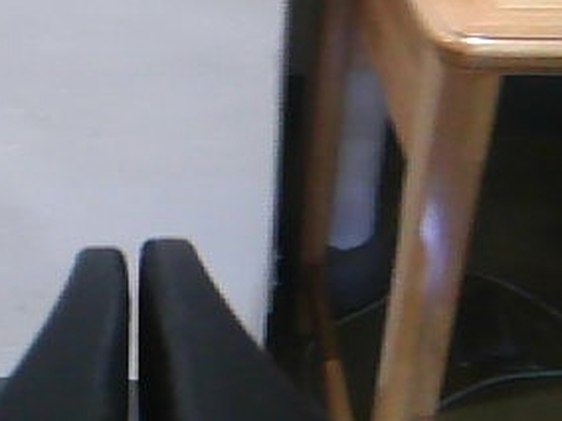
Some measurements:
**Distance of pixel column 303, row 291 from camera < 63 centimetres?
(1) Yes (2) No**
2

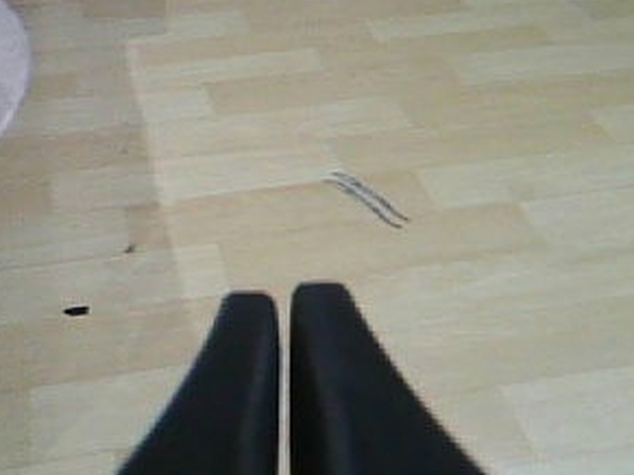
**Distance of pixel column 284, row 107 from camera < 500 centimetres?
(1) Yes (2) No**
1

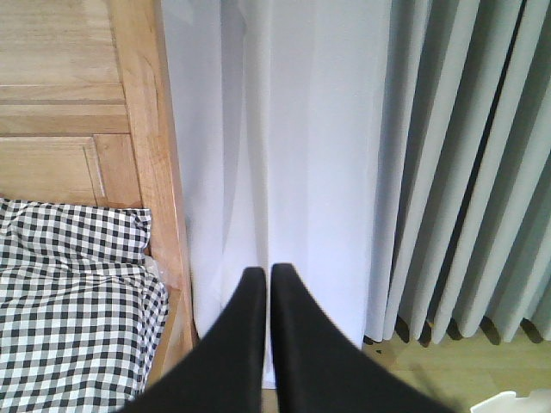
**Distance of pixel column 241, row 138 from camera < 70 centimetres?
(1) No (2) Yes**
1

